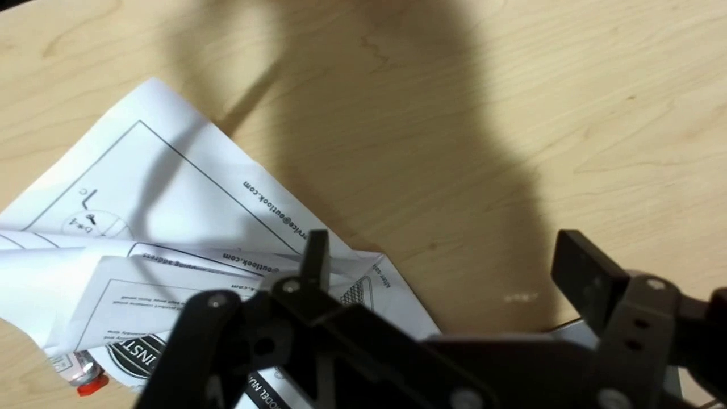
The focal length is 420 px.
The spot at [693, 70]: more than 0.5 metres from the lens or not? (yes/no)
no

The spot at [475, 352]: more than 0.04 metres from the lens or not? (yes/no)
yes

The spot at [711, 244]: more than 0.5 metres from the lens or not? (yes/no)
no

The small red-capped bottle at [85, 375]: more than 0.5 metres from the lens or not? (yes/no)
no

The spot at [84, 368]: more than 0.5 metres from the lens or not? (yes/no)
no

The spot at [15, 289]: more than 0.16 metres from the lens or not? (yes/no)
yes

